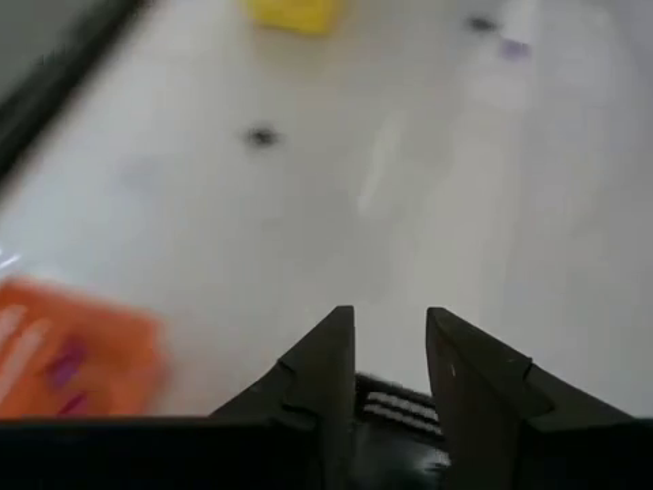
Where along the depth axis is pixel (185, 146), counting from the camera?
a: 40.8 cm b: 286.0 cm c: 149.4 cm d: 78.0 cm
a

Kindly provide the distance between pixel (116, 154) and pixel (483, 125).
a: 33.7 cm b: 60.2 cm
a

Please determine how far apart pixel (634, 377) and pixel (211, 301) are.
a: 60.2 cm b: 31.2 cm c: 116.0 cm d: 223.5 cm
b

Between pixel (3, 180) and pixel (512, 421), which is at greater depth?
a: pixel (512, 421) b: pixel (3, 180)
b

Along the viewing direction, how far away is pixel (116, 154)?
a: 40.6 cm b: 69.3 cm
a

